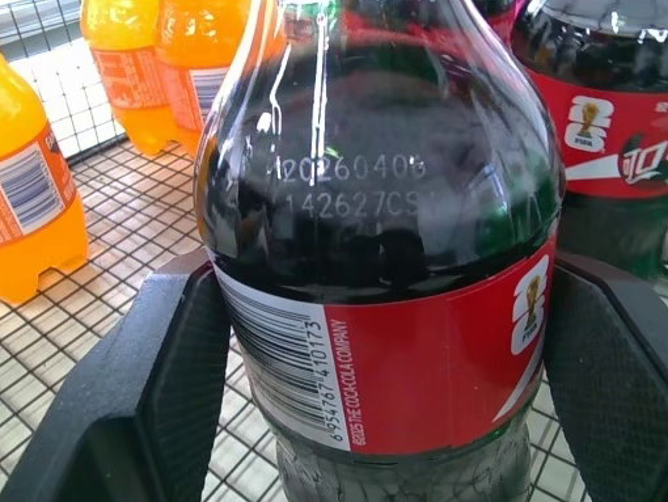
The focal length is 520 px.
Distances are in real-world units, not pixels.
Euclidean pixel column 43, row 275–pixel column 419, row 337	0.226 m.
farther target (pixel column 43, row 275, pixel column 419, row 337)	Pixel column 43, row 275.
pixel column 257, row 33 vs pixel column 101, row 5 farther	Pixel column 101, row 5.
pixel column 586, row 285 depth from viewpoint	0.079 m.
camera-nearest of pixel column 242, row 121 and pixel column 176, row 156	Pixel column 242, row 121.
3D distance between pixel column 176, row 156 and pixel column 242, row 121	0.264 m.
